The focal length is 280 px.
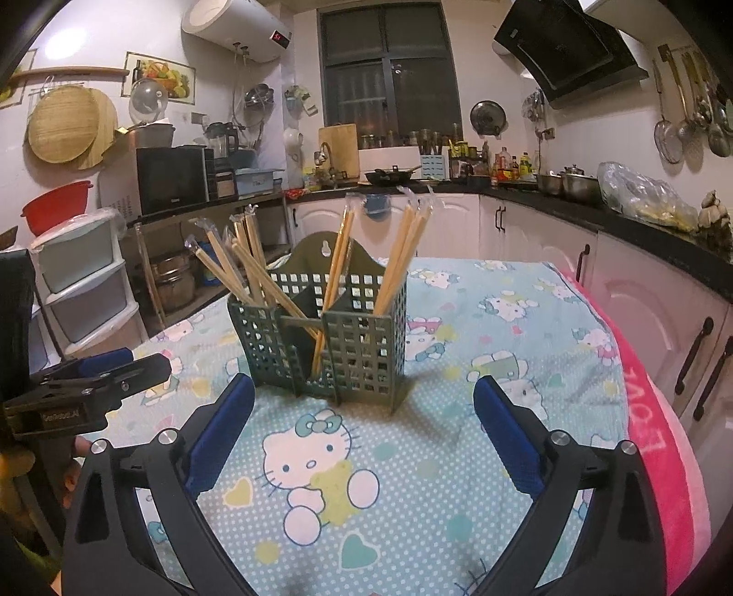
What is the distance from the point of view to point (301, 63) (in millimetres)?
1765

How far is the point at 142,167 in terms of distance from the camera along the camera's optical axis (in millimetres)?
663

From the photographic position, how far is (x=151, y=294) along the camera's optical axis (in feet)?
2.519

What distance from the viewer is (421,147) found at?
1979 millimetres

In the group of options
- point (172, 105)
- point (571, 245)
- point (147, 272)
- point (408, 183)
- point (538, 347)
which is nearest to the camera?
point (538, 347)

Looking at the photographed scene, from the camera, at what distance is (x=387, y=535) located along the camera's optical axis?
14.6 centimetres

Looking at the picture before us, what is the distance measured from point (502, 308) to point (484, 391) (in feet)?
1.265

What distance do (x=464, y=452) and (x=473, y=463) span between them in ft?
0.049

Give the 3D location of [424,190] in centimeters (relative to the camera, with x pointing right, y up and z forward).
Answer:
(37.1, 67.7, 160.3)

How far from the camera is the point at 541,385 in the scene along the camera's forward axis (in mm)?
258

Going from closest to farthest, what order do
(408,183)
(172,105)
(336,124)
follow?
(172,105) < (408,183) < (336,124)

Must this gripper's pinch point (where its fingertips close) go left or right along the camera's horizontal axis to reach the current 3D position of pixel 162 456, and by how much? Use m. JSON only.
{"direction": "left", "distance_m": 0.055}

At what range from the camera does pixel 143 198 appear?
0.701 meters

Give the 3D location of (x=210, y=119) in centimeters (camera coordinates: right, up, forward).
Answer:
(-99.3, 117.9, 133.8)

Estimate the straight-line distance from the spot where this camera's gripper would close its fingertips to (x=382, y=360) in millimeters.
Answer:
119

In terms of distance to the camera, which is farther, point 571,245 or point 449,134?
point 449,134

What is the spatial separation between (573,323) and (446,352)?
9.18 inches

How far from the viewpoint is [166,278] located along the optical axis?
84.4 centimetres

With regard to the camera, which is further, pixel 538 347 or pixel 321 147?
pixel 321 147

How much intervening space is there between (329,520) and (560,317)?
440mm

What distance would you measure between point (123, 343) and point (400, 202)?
1.600 m

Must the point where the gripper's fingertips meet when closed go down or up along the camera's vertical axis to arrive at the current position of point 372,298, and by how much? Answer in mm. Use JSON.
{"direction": "up", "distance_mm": 40}

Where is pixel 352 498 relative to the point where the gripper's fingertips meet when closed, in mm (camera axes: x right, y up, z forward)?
(-10, -115, 49)

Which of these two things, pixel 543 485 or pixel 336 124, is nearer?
pixel 543 485

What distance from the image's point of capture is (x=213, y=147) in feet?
3.653

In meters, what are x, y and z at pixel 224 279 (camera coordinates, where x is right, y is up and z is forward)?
(-0.137, 0.022, 0.253)

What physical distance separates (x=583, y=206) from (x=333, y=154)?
1987mm
